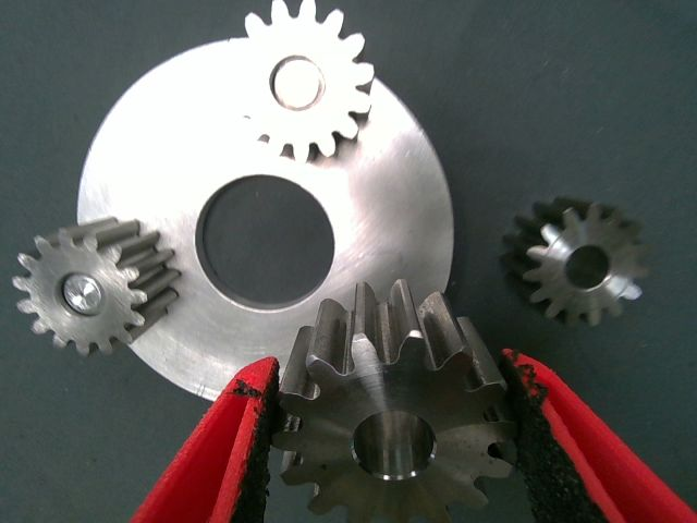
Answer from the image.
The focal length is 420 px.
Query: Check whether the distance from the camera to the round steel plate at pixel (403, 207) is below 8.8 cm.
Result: no
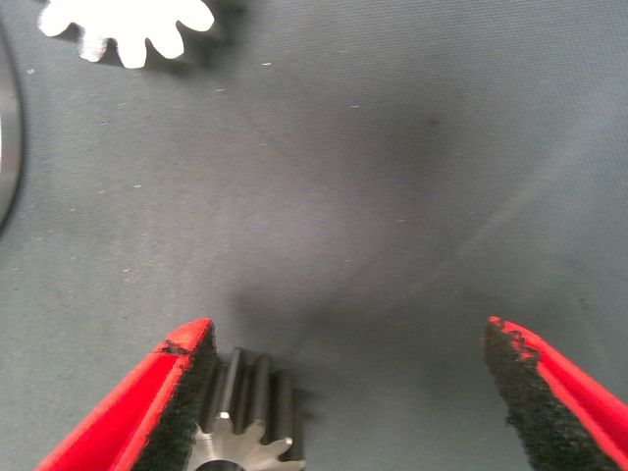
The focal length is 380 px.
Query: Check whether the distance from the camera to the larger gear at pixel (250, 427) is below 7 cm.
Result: no
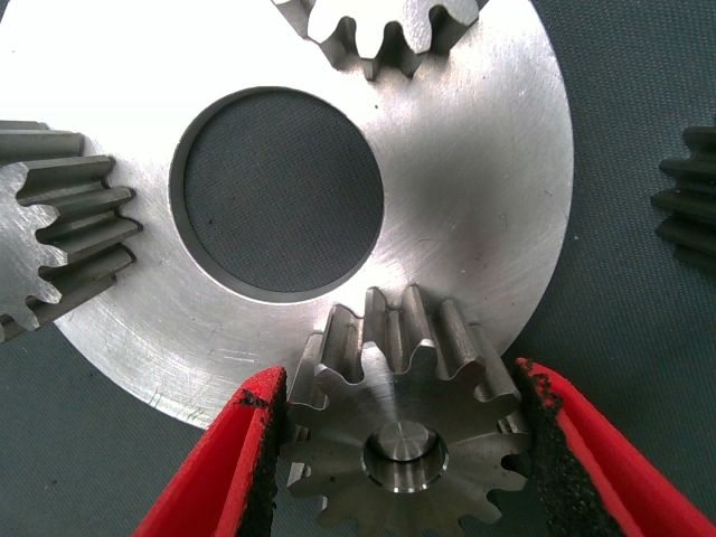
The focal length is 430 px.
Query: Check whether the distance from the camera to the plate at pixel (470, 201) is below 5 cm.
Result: no
